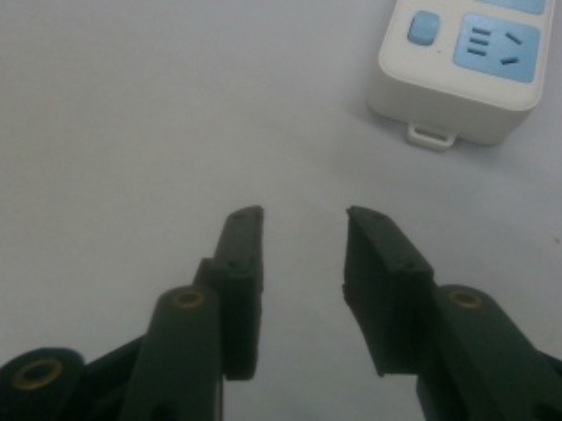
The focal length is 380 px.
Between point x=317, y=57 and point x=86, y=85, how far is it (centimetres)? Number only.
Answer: 12.4
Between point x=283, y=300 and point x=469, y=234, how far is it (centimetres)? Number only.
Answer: 8.7
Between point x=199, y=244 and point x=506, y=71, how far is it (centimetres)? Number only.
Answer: 15.3
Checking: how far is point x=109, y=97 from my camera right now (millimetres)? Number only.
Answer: 196
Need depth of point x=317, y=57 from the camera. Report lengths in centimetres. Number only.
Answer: 20.7
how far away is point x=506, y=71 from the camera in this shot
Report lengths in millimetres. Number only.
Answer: 165
